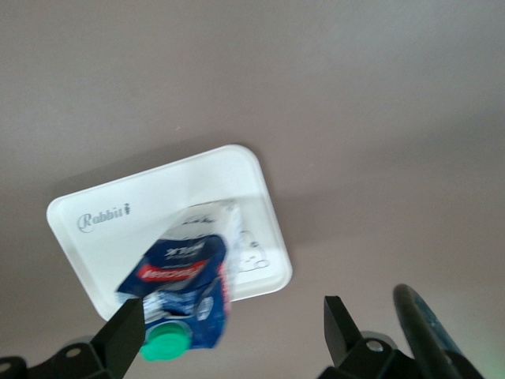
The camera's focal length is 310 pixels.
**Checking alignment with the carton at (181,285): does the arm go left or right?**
Left

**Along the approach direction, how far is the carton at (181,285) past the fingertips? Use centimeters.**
3.8 cm

